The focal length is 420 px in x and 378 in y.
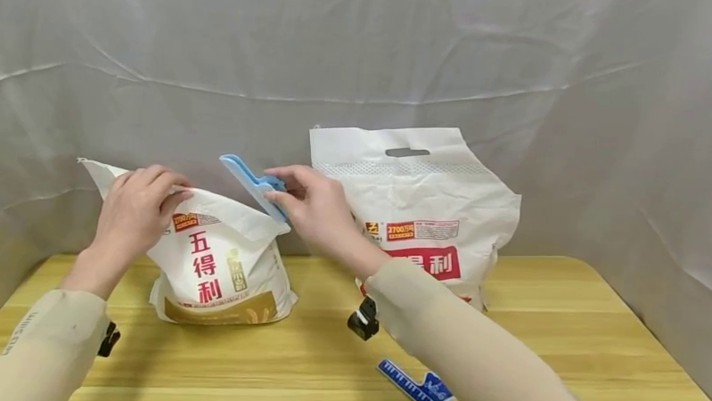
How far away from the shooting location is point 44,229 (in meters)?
0.673

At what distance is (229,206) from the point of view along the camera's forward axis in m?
0.567

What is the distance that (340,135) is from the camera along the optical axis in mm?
597

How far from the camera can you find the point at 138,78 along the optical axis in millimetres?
510

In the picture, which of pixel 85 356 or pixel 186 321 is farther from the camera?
pixel 186 321

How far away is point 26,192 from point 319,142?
1.546 ft

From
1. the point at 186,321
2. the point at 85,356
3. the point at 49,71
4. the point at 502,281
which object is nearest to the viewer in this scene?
the point at 85,356

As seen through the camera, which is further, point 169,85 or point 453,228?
point 453,228

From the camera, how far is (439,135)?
0.557 meters

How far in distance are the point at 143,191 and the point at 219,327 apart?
0.978ft

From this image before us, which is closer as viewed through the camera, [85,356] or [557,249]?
[85,356]

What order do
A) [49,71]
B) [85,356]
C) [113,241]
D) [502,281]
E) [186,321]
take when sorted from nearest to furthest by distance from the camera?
1. [85,356]
2. [113,241]
3. [49,71]
4. [186,321]
5. [502,281]

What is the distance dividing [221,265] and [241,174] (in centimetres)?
15.9

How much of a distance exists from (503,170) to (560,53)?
0.218 m

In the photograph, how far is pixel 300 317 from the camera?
698 millimetres

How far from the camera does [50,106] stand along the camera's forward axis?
0.529 meters

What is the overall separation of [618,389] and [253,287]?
19.74 inches

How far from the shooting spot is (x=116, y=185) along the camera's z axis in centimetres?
48.8

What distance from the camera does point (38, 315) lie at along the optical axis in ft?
1.203

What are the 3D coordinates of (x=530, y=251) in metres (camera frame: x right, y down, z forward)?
(0.324, 0.101, 0.877)

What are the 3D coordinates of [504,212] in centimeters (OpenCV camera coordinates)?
(19.2, 1.4, 59.9)

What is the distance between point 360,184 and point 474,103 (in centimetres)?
20.3

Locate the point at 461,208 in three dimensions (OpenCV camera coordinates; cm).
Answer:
(13.8, 1.0, 59.8)
